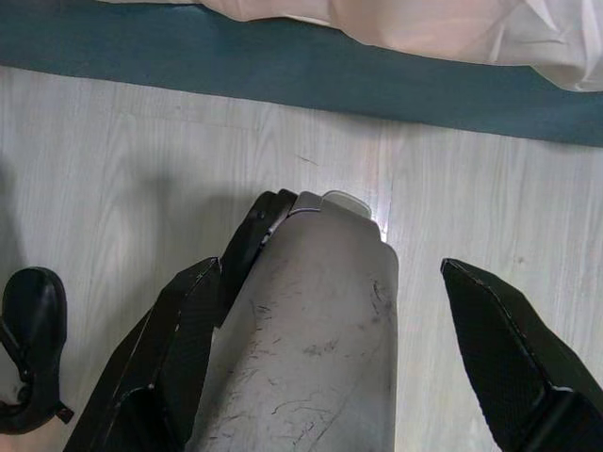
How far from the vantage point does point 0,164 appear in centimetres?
53.2

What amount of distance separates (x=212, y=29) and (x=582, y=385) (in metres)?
0.339

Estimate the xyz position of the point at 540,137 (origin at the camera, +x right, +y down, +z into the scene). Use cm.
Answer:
(34.3, -12.1, 54.4)

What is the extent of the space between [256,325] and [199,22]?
27.7cm

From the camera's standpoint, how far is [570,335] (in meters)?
0.556

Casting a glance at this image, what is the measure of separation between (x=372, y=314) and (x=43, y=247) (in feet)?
1.839

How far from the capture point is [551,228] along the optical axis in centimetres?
55.4

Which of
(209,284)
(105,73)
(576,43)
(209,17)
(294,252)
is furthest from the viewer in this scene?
(105,73)

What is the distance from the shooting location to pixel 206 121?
54.1 centimetres

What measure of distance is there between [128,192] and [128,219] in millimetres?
39

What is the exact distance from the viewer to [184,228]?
54.6 cm

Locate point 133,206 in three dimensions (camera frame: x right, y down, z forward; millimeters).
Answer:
(-240, -20, 544)

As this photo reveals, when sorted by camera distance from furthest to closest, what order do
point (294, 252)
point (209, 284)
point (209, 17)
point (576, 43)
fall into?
point (209, 17), point (576, 43), point (294, 252), point (209, 284)

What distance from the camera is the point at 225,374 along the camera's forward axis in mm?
112

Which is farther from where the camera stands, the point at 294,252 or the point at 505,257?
the point at 505,257

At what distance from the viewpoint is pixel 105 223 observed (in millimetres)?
542

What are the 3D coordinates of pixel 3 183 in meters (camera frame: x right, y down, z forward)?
(-0.418, -0.053, 0.534)

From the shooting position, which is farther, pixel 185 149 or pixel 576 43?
pixel 185 149

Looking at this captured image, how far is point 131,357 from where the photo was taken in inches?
2.83

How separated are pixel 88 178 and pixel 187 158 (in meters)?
0.144

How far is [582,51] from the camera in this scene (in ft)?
0.742

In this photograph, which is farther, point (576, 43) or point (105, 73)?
point (105, 73)

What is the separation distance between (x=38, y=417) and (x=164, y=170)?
38.6cm
